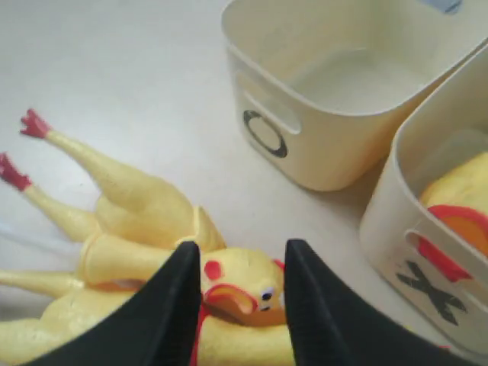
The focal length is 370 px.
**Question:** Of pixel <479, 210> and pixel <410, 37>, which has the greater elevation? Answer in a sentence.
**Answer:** It's pixel <479, 210>.

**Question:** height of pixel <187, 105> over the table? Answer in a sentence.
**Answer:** Its height is 0.0 inches.

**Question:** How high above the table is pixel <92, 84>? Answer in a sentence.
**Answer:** It's 0.0 inches up.

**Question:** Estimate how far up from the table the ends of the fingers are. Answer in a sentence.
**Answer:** I'd estimate 8.9 inches.

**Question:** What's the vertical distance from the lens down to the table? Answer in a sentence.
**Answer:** It's 13.5 inches up.

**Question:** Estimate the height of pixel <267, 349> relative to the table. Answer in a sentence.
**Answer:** It's 2.8 inches up.

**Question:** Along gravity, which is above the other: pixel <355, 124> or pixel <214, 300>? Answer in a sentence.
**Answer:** It's pixel <355, 124>.

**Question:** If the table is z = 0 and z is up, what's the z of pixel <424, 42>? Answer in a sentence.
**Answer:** Its height is 2.1 inches.

